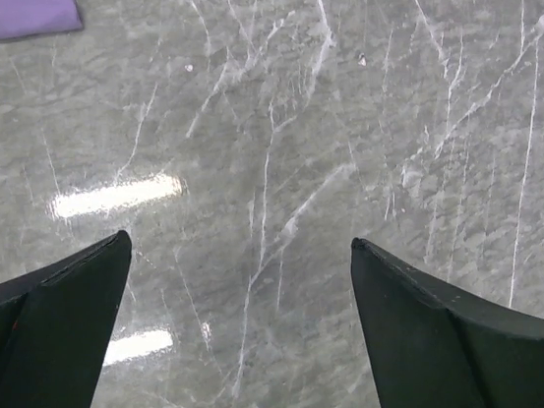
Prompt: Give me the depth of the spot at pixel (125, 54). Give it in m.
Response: 0.348

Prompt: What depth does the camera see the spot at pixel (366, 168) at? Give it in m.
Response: 0.396

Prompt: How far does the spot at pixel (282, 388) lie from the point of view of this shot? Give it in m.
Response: 0.369

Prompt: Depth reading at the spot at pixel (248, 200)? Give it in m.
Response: 0.368

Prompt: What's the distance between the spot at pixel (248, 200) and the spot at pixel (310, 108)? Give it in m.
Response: 0.111

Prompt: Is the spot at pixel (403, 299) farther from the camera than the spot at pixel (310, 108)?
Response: No.

